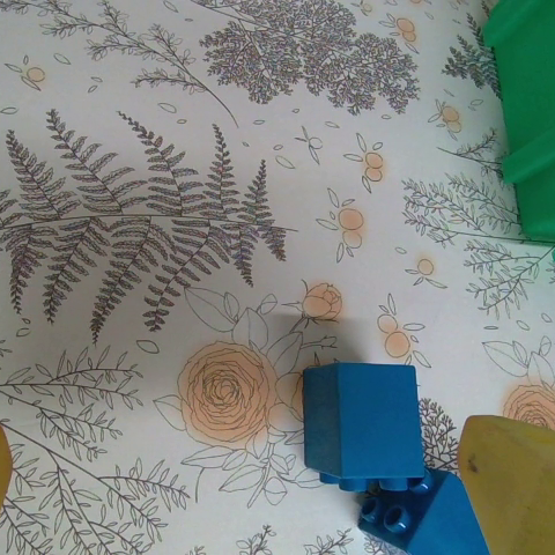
Before I pick it up, is the blue lego @ x=361, y=407 wider than 3 centimeters? Reply YES or NO. -> YES
what depth is the blue lego @ x=361, y=407 at
I need it in cm. -> 15.6 centimeters
